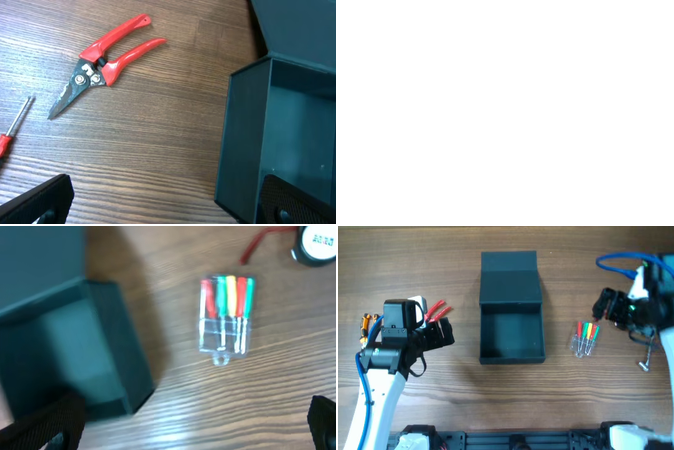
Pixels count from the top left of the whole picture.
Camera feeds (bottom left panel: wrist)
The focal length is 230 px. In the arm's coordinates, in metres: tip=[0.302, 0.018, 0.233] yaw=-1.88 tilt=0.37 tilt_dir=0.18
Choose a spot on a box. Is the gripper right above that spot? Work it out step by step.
Box: at (56, 335)
Spot straight below the gripper: (228, 327)
Error right in the picture ≈ -0.286 m
Error up in the picture ≈ -0.024 m
Picture right, in the arm's axes = (cos(yaw), sin(yaw)) = (cos(-1.88), sin(-1.88)) = (-0.304, -0.953)
Picture up, in the arm's axes = (-sin(yaw), cos(yaw)) = (0.953, -0.304)
Move = error right · picture right + error up · picture up = -0.286 · (-0.304, -0.953) + (-0.024) · (0.953, -0.304) = (0.064, 0.280) m
Target = tip + move = (0.302, 0.018) + (0.064, 0.280) = (0.366, 0.298) m
Distance to move = √(0.064² + 0.280²) = 0.287 m
Lined up (within 0.02 m)? 0.287 ≥ 0.02, so no
